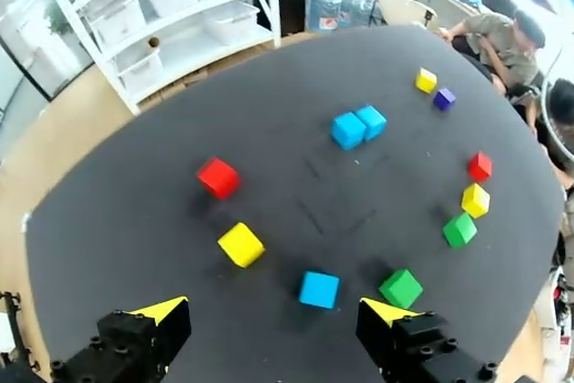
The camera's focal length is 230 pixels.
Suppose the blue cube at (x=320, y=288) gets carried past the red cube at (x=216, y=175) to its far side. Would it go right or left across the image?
Left
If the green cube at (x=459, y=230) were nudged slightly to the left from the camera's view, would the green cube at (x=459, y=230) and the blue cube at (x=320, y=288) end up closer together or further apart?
Closer together
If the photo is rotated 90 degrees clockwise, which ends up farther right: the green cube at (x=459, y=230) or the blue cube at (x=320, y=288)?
The green cube
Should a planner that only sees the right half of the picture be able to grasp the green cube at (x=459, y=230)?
Yes
